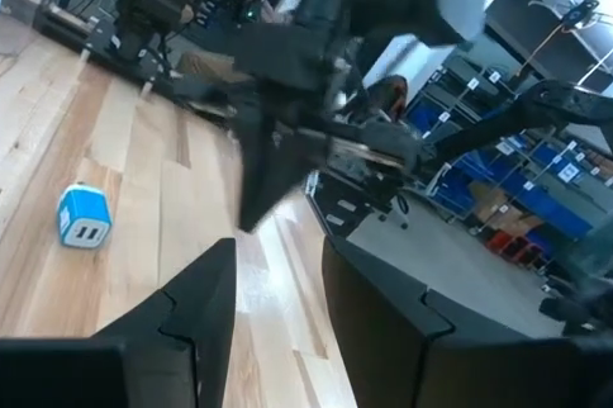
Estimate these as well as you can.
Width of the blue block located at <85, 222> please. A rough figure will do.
38 mm.
